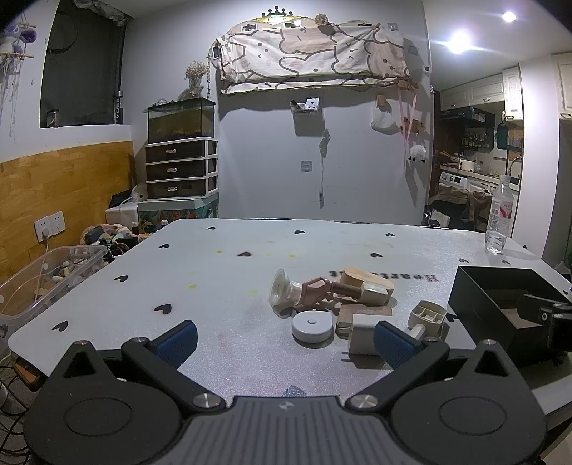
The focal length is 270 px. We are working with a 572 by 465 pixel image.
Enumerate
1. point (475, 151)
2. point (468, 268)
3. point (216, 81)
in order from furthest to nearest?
point (475, 151)
point (216, 81)
point (468, 268)

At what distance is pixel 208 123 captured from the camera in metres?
1.14

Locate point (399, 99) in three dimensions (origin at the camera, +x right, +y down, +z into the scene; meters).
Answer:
(0.574, -0.809, 1.072)

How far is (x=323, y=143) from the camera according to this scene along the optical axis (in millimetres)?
1238

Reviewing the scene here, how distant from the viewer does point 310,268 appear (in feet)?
1.68

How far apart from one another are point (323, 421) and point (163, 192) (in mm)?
1324

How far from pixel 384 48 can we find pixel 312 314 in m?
1.35

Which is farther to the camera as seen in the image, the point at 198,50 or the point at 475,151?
the point at 475,151

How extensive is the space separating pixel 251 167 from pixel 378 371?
1.25 meters

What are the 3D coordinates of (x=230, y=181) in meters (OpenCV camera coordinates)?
(-0.292, -0.425, 1.362)

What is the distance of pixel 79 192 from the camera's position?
36.94 inches

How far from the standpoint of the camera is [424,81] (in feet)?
3.31

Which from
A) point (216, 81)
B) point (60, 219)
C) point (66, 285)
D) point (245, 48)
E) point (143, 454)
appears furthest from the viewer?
point (216, 81)

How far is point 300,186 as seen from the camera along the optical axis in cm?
134.0

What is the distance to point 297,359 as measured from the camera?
29.1 cm

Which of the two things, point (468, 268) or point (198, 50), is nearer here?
point (468, 268)

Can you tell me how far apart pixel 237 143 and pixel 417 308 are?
123.0 centimetres

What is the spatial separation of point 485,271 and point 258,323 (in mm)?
378

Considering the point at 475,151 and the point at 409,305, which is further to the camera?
the point at 475,151

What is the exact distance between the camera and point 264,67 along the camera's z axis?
3.480ft

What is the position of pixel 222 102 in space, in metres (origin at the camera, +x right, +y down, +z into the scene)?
(-0.325, -0.820, 1.185)

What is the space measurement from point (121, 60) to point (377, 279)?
73.04 inches

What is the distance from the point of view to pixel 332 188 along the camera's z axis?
4.348 feet
